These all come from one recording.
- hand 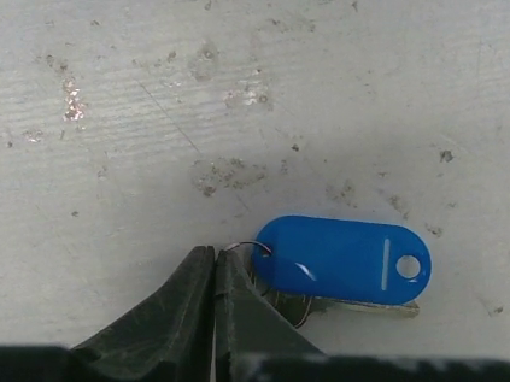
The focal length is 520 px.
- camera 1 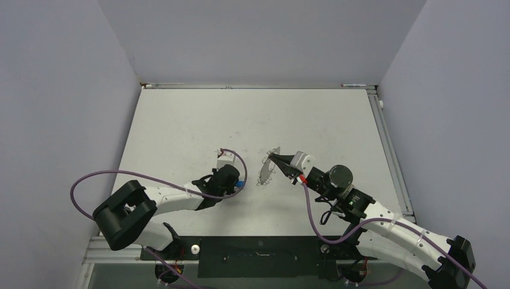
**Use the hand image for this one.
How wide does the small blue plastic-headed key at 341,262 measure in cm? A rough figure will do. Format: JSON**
{"answer_cm": 2}

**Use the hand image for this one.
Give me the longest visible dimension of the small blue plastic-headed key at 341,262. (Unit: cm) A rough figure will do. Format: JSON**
{"answer_cm": 5}

